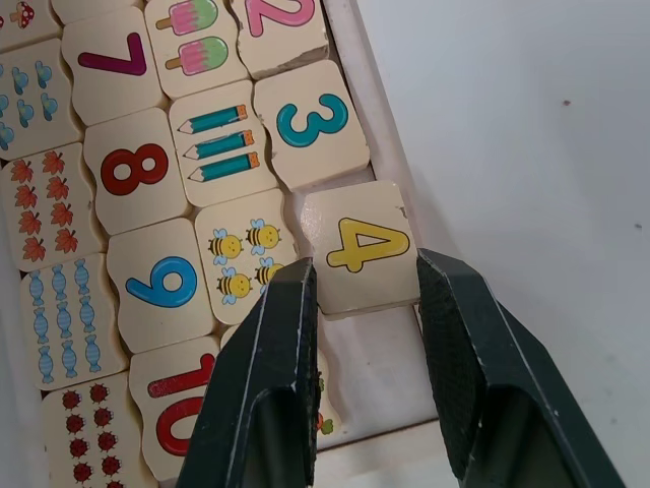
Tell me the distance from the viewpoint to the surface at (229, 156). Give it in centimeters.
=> 11.9cm
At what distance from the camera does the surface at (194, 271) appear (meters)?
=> 0.116m
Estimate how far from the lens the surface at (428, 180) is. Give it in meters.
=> 0.117m
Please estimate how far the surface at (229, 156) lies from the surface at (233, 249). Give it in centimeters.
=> 2.8cm
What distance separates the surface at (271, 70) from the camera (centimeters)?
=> 12.0cm
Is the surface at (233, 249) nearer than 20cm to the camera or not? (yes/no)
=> yes
